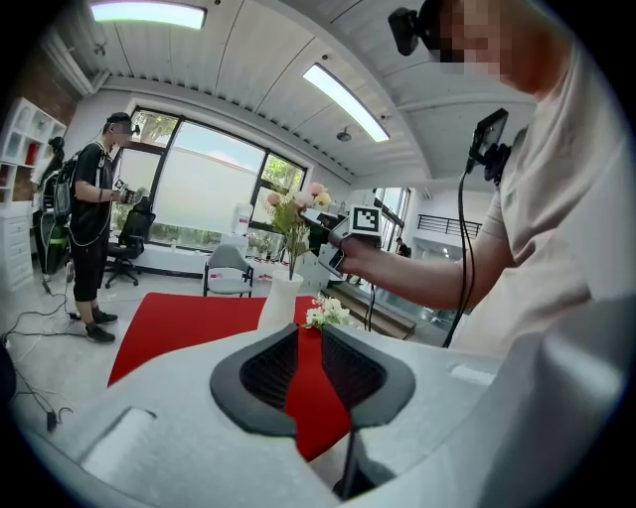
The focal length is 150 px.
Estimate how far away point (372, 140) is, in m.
2.043
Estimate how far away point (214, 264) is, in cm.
147.4
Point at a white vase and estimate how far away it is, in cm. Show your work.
Position in the image: (279, 310)
Opposite edges: (267, 298), (294, 305)
Size in pixels = √((294 - 267)² + (305 - 298)²) = 28 px
Actual size ≈ 6.8 cm
Depth = focal length × actual size / size in pixels = 150 × 6.8 / 28 = 36.4 cm
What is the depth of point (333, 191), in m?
3.341
